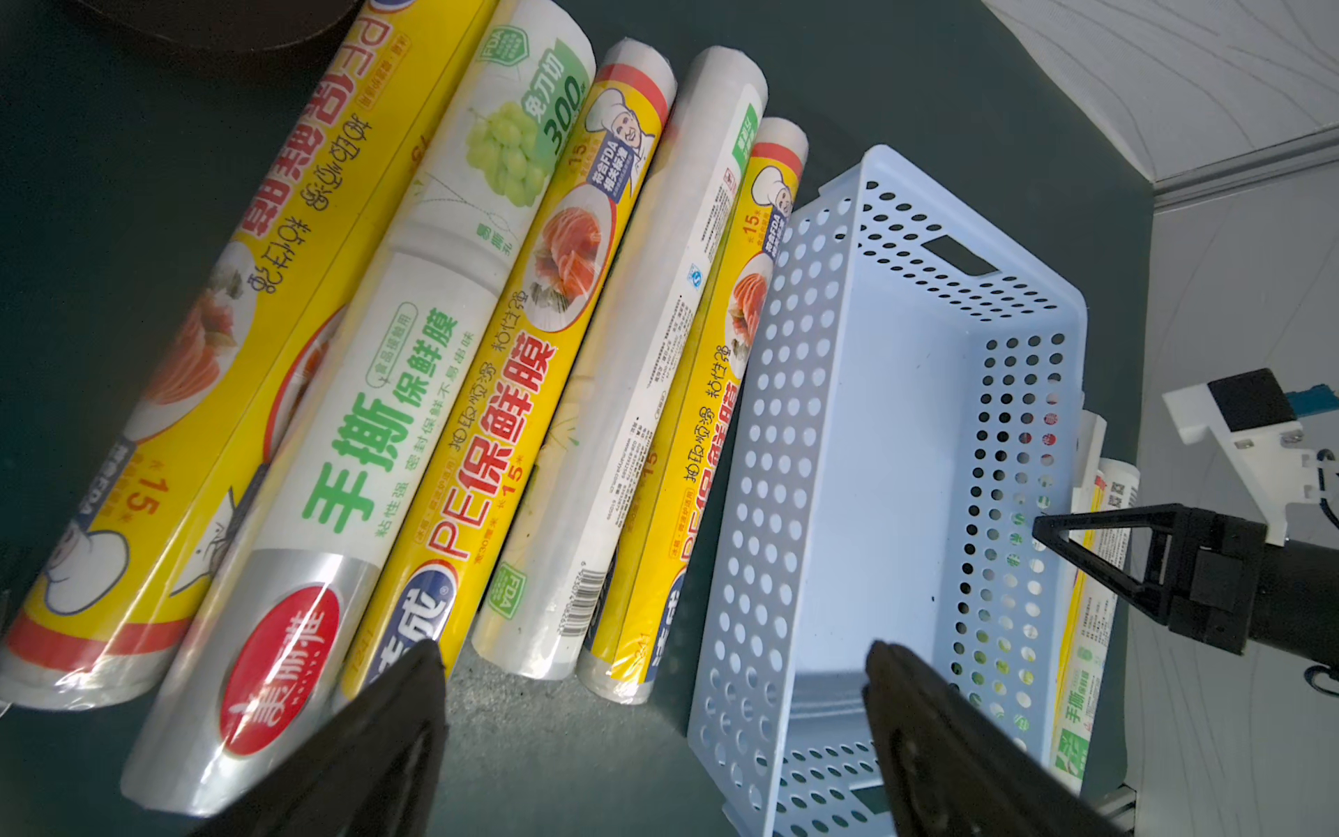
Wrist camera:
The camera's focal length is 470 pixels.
Is the white roll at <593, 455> narrow enough to fit between fingers with a 9 cm opening? (Y/N) Y
What camera-frame translation would place the basket at <913, 393> exactly where the white roll at <593, 455> is (left/right, up/down, forward/back)? In cm, please. 23.5 cm left, 3.0 cm down and 17.0 cm back
